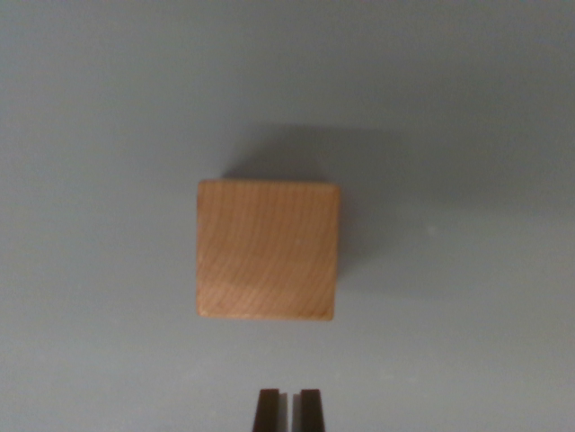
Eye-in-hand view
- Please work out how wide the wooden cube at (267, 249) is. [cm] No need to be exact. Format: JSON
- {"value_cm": 4}
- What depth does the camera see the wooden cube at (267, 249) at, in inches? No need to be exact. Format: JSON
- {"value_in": 7}
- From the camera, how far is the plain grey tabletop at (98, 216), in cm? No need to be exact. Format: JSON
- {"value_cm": 21}
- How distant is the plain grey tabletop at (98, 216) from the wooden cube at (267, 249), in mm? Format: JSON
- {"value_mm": 80}
